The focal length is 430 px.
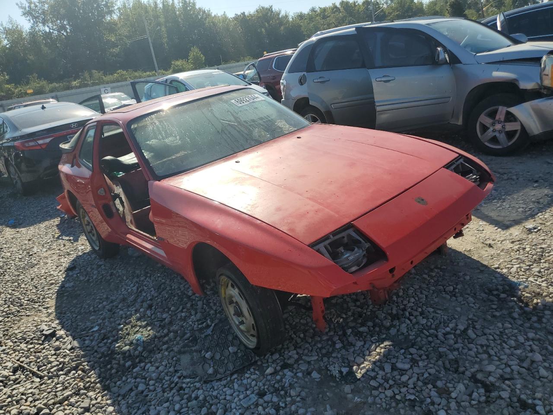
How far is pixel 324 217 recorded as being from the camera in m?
2.44

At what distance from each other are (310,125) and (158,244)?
6.03 feet

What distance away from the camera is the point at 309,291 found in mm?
2219

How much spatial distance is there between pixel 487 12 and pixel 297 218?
57074 millimetres

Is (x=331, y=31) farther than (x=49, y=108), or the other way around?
(x=49, y=108)

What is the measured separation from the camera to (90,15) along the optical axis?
5425 cm

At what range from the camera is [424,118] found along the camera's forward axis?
6016 millimetres

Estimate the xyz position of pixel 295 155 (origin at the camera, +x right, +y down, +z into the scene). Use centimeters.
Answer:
(15, -41, 339)

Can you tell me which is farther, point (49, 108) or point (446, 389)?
point (49, 108)

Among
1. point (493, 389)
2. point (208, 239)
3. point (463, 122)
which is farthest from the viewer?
point (463, 122)

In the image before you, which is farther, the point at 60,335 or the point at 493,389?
the point at 60,335

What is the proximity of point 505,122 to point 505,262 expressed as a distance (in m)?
2.72

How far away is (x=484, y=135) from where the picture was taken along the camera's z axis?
5504mm

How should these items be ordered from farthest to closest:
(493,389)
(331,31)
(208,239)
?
1. (331,31)
2. (208,239)
3. (493,389)

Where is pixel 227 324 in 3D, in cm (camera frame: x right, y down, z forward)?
(-37, 88, 324)

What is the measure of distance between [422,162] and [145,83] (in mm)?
6804

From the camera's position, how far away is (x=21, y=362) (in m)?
3.38

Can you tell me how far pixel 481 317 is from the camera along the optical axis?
2.73m

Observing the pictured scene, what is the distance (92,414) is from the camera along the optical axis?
107 inches

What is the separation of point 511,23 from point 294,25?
6528 centimetres

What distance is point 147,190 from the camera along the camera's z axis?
4.46 metres

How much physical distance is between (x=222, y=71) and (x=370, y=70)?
526 cm

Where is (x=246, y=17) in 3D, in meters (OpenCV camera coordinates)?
(-4.57, -28.88, 65.75)
